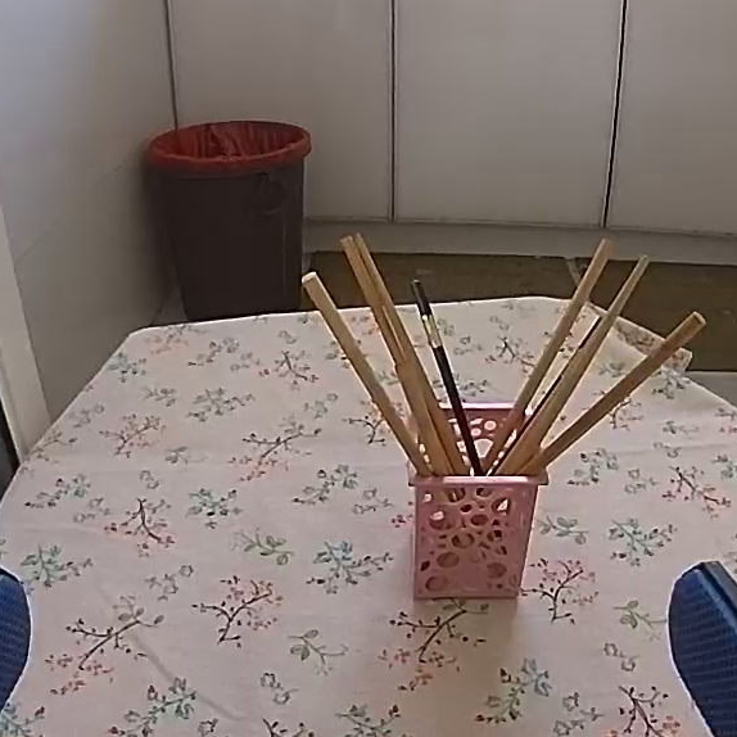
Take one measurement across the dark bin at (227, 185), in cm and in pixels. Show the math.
Physical size ≈ 22.2 cm
Opposite edges: (164, 225), (302, 212)
Size in pixels = √((302 - 164)² + (225 - 212)²) = 139 px
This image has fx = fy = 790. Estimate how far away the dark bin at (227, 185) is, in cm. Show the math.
Distance = focal length × physical size / size in pixels = 790 × 22.2 / 139 = 126.2 cm
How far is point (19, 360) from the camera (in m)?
0.634
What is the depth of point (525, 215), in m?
1.460
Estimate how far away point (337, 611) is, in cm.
47.3
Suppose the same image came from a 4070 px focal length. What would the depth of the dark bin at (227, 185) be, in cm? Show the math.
Distance = focal length × physical size / size in pixels = 4070 × 22.2 / 139 = 650.0 cm
